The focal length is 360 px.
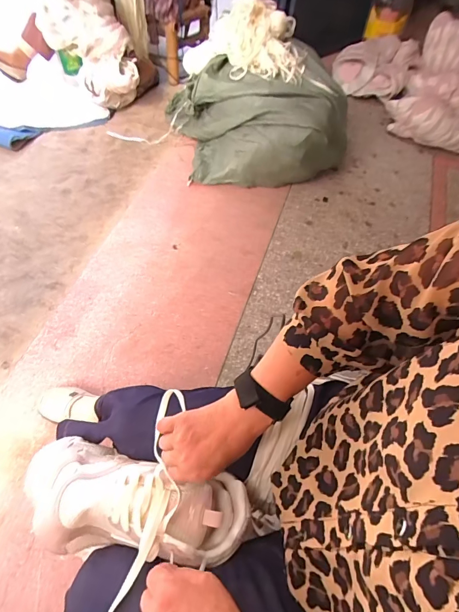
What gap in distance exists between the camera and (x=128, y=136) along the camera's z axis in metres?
1.515

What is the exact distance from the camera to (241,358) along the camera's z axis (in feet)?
3.274

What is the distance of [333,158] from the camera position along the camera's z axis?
1313 millimetres

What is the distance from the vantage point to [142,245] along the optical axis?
116.0cm

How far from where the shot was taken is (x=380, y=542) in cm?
25.0

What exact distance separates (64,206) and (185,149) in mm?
521

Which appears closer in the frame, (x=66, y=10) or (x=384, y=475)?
(x=384, y=475)

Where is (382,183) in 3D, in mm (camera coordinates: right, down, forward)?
(623, -498, 1459)

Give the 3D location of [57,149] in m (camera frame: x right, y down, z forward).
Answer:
(-0.673, -0.609, 1.396)

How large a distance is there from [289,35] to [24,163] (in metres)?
1.109

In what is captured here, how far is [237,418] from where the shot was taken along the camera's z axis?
0.377 metres

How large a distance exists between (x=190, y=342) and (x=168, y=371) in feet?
0.328

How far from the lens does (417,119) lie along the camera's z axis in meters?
1.531

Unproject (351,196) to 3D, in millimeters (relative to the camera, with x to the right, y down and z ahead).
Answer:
(470, -421, 1383)

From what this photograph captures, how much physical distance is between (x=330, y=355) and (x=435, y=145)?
1.652m

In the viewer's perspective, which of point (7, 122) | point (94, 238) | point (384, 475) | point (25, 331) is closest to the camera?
point (384, 475)

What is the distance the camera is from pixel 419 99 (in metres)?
1.521

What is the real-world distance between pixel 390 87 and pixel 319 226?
3.529ft

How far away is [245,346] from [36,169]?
1.067 m

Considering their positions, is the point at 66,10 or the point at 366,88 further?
the point at 366,88

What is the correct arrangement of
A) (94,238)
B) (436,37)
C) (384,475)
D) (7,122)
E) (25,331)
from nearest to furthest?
(384,475) → (25,331) → (94,238) → (436,37) → (7,122)

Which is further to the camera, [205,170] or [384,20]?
[384,20]

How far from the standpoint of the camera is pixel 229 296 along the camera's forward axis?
42.99 inches
